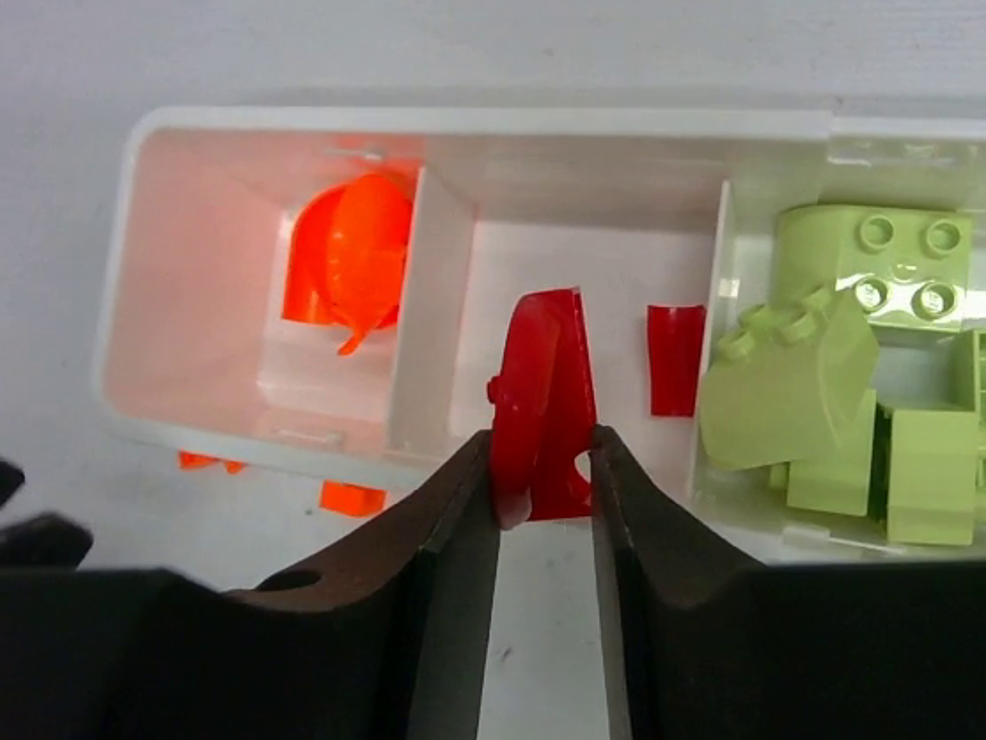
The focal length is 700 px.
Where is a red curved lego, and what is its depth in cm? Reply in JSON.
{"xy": [547, 387], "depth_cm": 13.3}
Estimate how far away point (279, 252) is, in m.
0.26
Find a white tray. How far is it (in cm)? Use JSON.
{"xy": [479, 123], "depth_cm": 17.5}
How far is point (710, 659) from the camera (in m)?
0.05
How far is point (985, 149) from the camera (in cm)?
14.5
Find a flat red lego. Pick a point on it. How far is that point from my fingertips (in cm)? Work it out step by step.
Where the fingertips would meet: at (546, 444), depth: about 14.9 cm
Flat red lego: at (674, 355), depth: about 20.2 cm
Ahead = object depth - fingertip depth = 20.2 - 14.9 = 5.3 cm
Right of the fingertips: about 3.5 cm
Down from the fingertips: about -1.8 cm
Straight-line distance = sqrt(ahead^2 + right^2 + down^2) = sqrt(5.3^2 + 3.5^2 + (-1.8)^2) = 6.6 cm
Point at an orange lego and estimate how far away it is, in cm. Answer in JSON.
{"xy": [346, 268], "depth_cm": 19.7}
